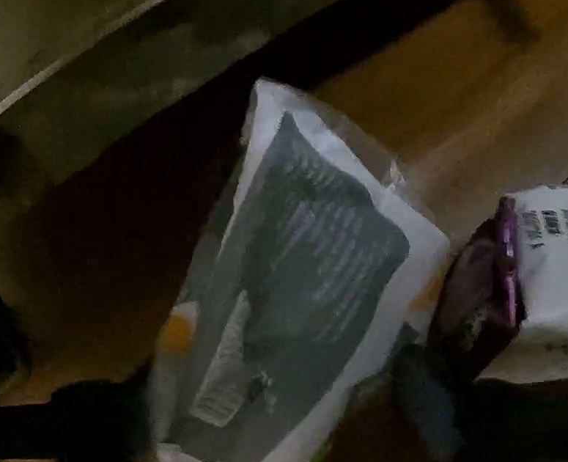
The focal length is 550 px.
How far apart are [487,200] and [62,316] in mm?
142

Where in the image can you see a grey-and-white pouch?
(291, 295)

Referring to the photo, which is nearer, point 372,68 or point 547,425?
point 547,425

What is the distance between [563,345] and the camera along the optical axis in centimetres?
10.4

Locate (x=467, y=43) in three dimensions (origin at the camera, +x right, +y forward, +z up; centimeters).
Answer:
(6.6, 18.4, 6.8)

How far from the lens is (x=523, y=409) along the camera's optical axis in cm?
8.6

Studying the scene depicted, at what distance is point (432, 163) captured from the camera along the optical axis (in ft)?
0.570

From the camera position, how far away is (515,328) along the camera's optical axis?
0.334 ft

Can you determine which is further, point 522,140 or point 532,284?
point 522,140

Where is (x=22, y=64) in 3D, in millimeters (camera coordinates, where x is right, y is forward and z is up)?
(-48, 89, 30)

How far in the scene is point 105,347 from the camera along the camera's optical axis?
165 mm

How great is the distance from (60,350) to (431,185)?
131 mm

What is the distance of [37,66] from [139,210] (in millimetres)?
86

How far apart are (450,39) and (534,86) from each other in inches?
1.38

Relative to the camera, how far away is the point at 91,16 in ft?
0.300

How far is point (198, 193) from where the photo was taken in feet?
0.574

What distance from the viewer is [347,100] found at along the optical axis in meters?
0.181
